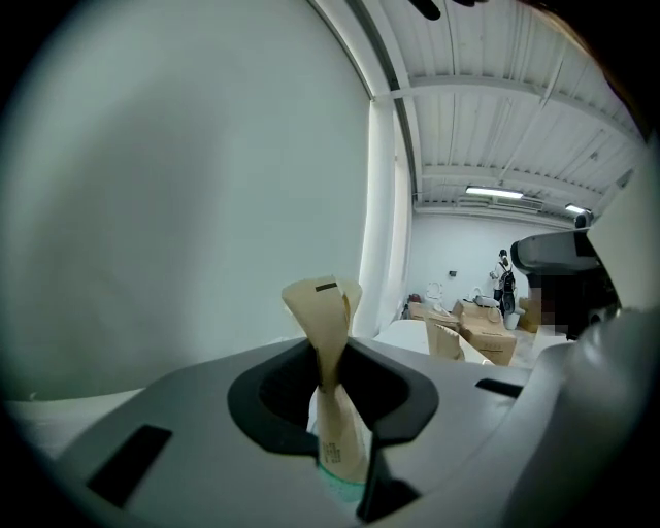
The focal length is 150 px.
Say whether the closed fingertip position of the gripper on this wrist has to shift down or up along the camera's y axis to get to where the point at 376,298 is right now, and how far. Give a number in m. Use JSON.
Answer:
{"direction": "down", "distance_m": 0.211}

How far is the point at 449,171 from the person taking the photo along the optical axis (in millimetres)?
2401

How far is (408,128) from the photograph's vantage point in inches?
66.47

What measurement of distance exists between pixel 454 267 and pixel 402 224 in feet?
10.668

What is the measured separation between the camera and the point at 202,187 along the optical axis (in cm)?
26.8

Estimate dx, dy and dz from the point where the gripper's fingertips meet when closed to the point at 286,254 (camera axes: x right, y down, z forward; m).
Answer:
(-0.159, -0.084, 0.412)

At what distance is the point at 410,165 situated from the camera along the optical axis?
254.2cm

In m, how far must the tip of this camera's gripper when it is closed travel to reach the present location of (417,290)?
5.095

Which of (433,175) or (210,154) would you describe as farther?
(433,175)

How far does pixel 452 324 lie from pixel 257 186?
2007 millimetres

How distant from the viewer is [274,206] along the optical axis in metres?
0.455

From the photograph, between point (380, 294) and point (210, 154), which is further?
point (380, 294)

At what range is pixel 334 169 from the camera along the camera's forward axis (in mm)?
731

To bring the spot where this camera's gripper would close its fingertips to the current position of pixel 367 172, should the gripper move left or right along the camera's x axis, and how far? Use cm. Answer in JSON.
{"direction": "right", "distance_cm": 29.6}

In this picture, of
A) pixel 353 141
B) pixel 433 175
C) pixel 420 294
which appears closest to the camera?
pixel 353 141

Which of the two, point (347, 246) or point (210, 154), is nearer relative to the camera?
point (210, 154)

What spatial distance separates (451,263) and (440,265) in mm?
320

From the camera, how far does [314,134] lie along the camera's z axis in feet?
1.827

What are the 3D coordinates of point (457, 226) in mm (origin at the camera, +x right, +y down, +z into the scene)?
(3812, -1104, 3854)

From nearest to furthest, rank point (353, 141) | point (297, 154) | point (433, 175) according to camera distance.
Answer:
1. point (297, 154)
2. point (353, 141)
3. point (433, 175)

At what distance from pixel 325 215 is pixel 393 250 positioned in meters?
1.725

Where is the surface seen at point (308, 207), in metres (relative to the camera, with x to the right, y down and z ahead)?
(-0.086, -0.221, 0.598)

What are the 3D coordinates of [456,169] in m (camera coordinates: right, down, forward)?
(2.512, -1.868, 2.322)

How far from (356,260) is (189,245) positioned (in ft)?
3.134

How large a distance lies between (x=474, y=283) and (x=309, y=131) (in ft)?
17.727

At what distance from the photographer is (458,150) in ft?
6.162

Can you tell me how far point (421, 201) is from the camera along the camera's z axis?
399.2 centimetres
